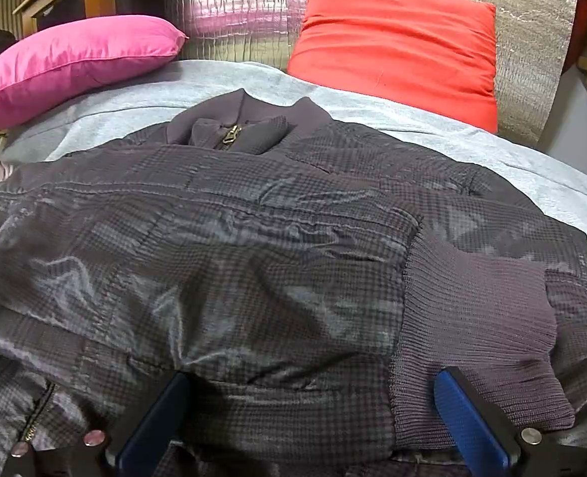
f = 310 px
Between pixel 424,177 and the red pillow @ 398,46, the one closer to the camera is pixel 424,177.
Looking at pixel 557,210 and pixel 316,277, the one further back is pixel 557,210.
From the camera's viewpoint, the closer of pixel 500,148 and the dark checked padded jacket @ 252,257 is the dark checked padded jacket @ 252,257.
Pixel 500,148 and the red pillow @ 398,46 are 262 mm apart.
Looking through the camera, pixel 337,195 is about 142 mm away.
